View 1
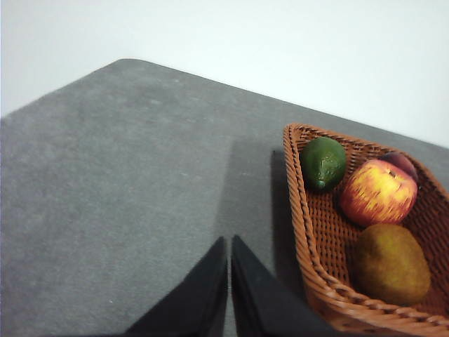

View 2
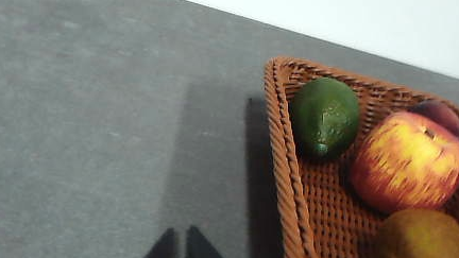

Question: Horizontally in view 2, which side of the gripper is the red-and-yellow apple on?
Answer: right

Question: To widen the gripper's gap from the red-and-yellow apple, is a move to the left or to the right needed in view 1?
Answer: left

